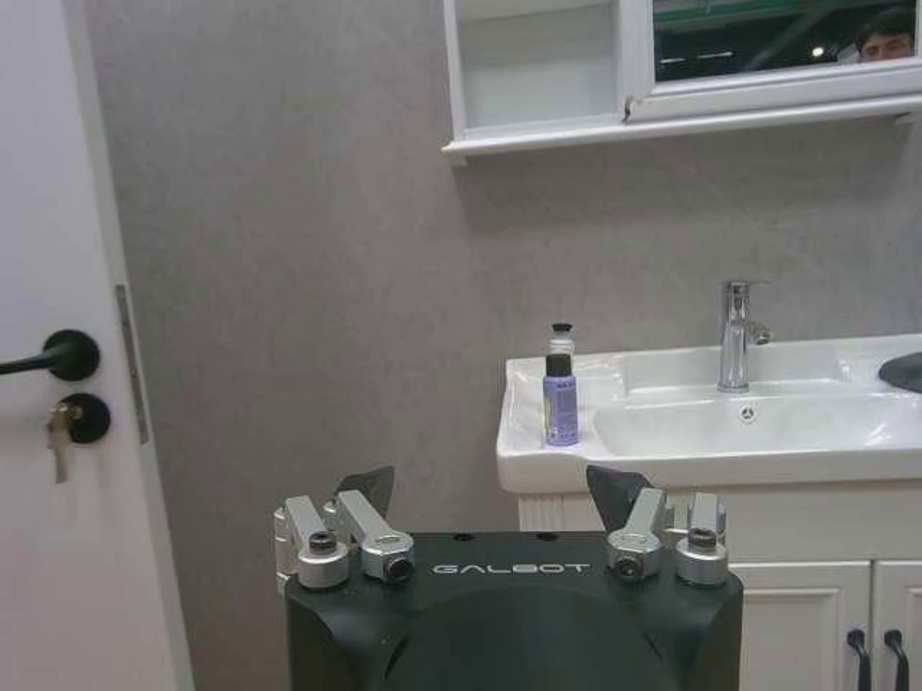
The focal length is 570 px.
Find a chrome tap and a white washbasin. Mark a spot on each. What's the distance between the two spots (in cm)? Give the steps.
Chrome tap: at (738, 330), depth: about 91.8 cm
White washbasin: at (817, 418), depth: about 87.8 cm
Difference across the image: about 17.4 cm
Depth difference = 91.8 - 87.8 = 4.0 cm
Total distance = sqrt(difference across the image^2 + depth difference^2) = sqrt(17.4^2 + 4.0^2) = 17.9 cm
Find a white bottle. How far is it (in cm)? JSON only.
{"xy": [562, 341], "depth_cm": 84.6}
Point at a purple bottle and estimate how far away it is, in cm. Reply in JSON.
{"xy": [562, 413], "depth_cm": 72.1}
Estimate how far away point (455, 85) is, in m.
0.897
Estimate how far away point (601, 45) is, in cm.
93.2
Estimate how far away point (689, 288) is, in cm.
98.9
